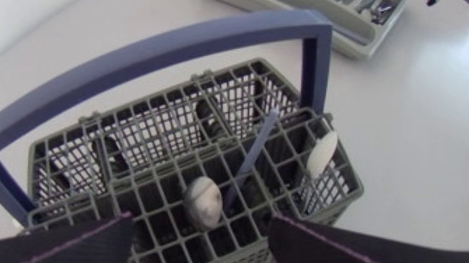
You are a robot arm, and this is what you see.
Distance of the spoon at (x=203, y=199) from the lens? about 17.7 centimeters
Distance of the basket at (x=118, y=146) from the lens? about 24.3 centimeters
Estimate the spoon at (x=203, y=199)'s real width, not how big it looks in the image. about 2.2 centimeters
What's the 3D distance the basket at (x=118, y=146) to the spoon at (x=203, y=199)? about 9.8 centimeters
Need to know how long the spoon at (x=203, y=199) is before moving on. about 3.1 centimeters
